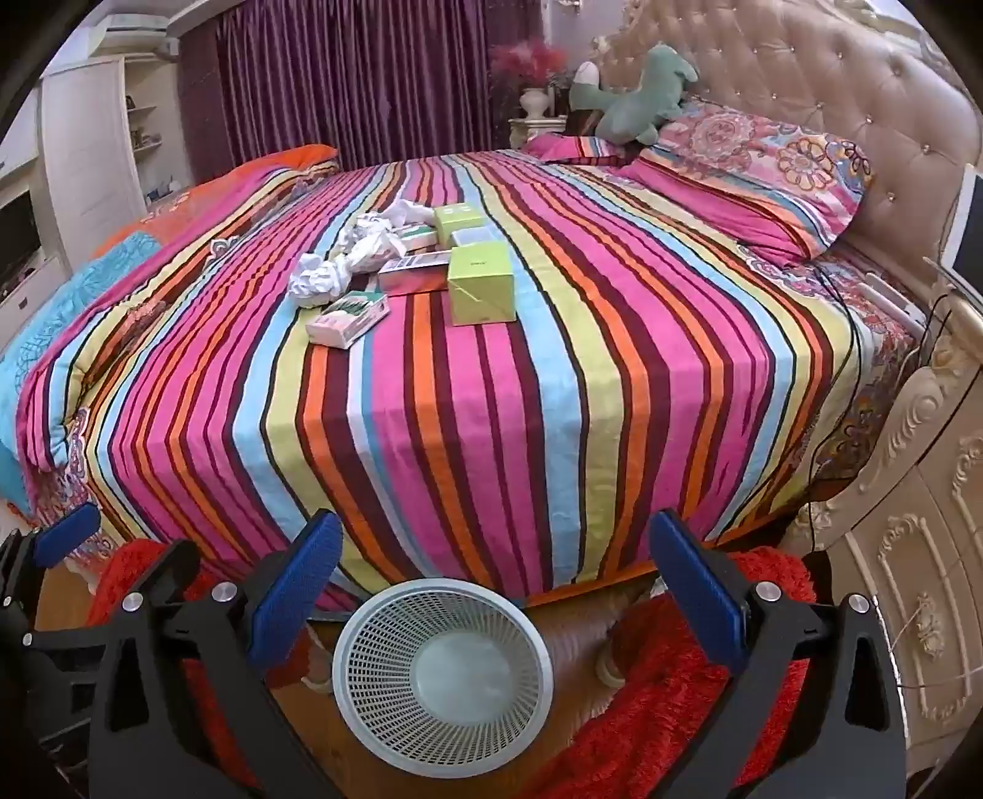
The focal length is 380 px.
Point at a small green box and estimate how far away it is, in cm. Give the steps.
Position in the image: (479, 276)
Edge pixels: (448, 286), (513, 280)
Size in pixels = √((513 - 448)² + (286 - 280)²) = 65 px
True size ≈ 5.5 cm
Distance from the camera = focal length × true size / size in pixels = 380 × 5.5 / 65 = 32.2 cm
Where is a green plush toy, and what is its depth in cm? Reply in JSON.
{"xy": [633, 115], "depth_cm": 83.1}
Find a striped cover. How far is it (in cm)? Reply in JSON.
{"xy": [660, 370], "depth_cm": 29.8}
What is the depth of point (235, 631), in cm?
5.2
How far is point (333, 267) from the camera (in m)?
0.377
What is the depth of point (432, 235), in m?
0.482
